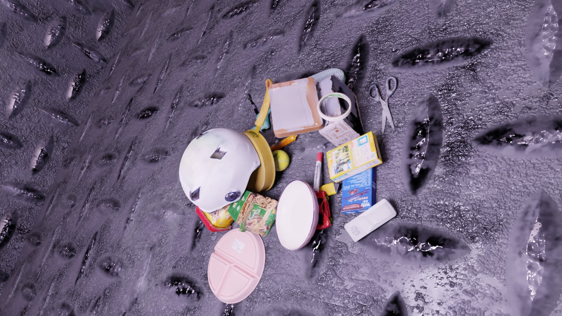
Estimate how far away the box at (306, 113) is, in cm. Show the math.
Opposite edges: (269, 105), (358, 106)
Physical span across the line of sight ≈ 24.3 cm
Apparent span = √((358 − 269)² + (106 − 105)²) = 89 px
Focal length ≈ 400 px
Distance from the camera = focal length × physical span / apparent span = 400 × 24.3 / 89 = 109.2 cm
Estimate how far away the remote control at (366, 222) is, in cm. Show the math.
Opposite edges: (348, 234), (392, 205)
Physical span across the line of sight ≈ 12.5 cm
Apparent span = √((392 − 348)² + (234 − 205)²) = 53 px
Distance from the camera = focal length × physical span / apparent span = 400 × 12.5 / 53 = 94.3 cm
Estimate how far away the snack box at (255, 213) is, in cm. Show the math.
Opposite edges: (228, 205), (275, 220)
Physical span across the line of sight ≈ 14.4 cm
Apparent span = √((275 − 228)² + (220 − 205)²) = 49 px
Distance from the camera = focal length × physical span / apparent span = 400 × 14.4 / 49 = 117.6 cm
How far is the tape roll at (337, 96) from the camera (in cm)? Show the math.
Opposite edges: (316, 107), (351, 108)
Physical span across the line of sight ≈ 8.8 cm
Apparent span = √((351 − 316)² + (108 − 107)²) = 35 px
Distance from the camera = focal length × physical span / apparent span = 400 × 8.8 / 35 = 100.6 cm
